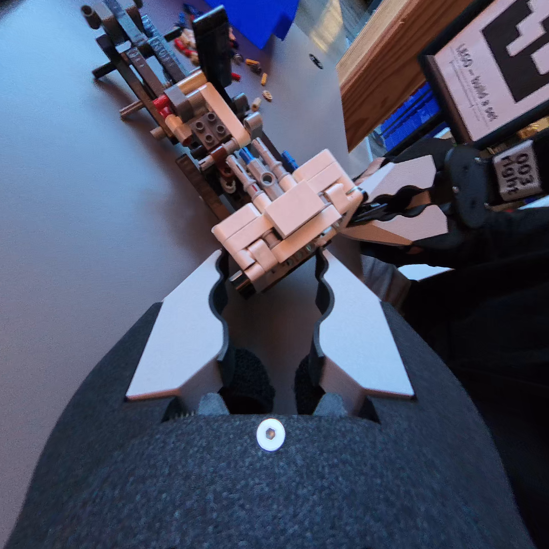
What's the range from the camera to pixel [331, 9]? 364.1 centimeters
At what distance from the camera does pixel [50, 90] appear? 14.0 centimeters
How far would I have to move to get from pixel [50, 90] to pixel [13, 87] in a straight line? 1.7 centimeters
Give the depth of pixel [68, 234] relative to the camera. 11.9 centimeters
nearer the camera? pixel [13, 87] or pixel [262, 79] pixel [13, 87]
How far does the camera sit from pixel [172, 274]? 14.2 centimeters
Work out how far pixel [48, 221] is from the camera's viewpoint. 11.6 centimeters
